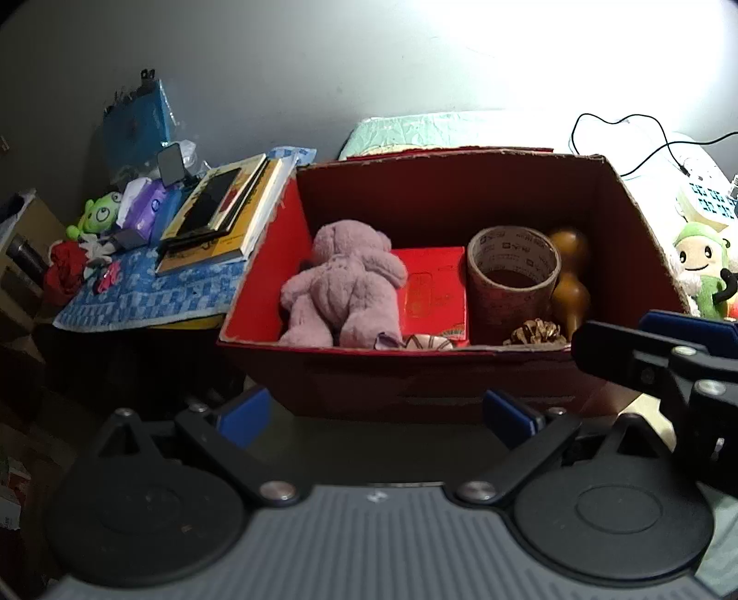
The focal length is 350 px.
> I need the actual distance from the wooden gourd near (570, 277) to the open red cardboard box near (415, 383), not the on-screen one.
Approx. 18.9cm.
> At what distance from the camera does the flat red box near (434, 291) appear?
Approx. 28.4cm.
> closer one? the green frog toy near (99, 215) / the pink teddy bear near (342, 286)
The pink teddy bear.
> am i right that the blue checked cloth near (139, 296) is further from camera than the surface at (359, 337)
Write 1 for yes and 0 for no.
1
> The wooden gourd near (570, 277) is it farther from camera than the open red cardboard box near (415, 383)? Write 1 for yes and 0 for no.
1
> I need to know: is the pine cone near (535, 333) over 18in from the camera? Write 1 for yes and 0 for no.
0
